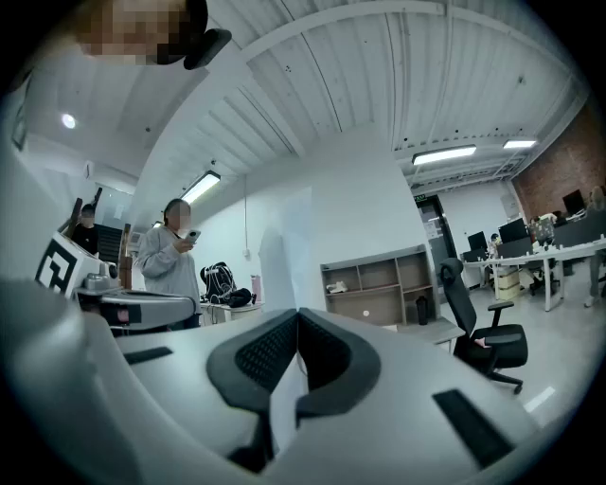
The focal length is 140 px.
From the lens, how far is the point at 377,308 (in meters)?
1.109

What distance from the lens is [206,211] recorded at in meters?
2.604

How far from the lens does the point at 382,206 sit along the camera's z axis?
123.7cm

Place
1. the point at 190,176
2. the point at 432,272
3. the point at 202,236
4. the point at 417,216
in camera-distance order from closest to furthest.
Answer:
the point at 432,272 → the point at 417,216 → the point at 190,176 → the point at 202,236

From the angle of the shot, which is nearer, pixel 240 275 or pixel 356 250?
pixel 356 250

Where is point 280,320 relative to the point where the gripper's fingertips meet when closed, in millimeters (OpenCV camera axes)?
(-6, -2, -23)

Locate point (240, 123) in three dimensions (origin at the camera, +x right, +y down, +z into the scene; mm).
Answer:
(-711, -1380, 1334)

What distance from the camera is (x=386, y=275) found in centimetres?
112.7

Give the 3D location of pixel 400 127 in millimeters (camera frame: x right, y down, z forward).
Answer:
(1357, -1559, 1426)

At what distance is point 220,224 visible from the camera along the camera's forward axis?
7.562ft

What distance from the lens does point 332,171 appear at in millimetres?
1518

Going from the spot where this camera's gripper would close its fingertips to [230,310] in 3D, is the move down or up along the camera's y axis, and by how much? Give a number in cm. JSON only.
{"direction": "down", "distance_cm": 55.7}

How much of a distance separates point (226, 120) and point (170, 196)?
2094mm

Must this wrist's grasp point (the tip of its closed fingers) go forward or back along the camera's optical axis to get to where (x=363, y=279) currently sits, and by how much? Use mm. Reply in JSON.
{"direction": "forward", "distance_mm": 1104}

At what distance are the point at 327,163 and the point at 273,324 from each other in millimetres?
1807

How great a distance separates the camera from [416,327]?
2.631ft

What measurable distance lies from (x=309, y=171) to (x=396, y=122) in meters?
1.395

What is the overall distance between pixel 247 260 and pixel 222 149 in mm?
1589

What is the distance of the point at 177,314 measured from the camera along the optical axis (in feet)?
0.393

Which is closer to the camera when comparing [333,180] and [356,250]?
[356,250]

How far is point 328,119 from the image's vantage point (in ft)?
4.642

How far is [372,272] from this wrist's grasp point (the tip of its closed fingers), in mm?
1276

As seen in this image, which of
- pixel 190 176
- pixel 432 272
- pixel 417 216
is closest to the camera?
pixel 432 272

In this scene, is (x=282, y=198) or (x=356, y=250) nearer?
(x=356, y=250)

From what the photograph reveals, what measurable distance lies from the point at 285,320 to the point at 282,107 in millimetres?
1896

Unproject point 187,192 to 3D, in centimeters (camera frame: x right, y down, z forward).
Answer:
(-172.3, -72.2, 176.2)

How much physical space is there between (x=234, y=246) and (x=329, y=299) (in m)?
1.561
